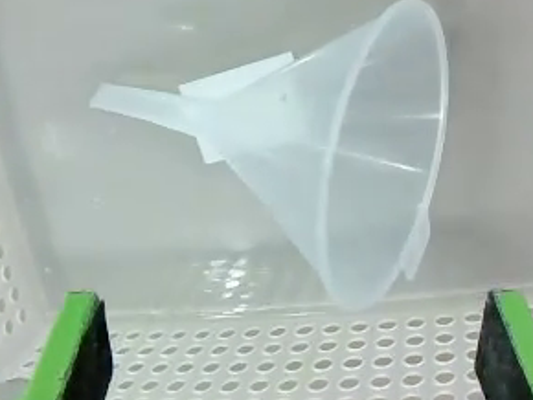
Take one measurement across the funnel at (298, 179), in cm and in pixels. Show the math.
True size ≈ 10.8 cm
Endpoints: (265, 61), (333, 300)
Size in the image = √((333 − 265)² + (300 − 61)²) = 248 px
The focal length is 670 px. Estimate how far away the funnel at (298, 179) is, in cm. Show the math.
Depth = focal length × true size / size in the image = 670 × 10.8 / 248 = 29.2 cm
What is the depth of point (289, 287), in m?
0.291
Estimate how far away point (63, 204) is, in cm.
30.5
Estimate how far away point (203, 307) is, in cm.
30.4
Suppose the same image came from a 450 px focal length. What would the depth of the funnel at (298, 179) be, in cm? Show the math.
Depth = focal length × true size / size in the image = 450 × 10.8 / 248 = 19.6 cm
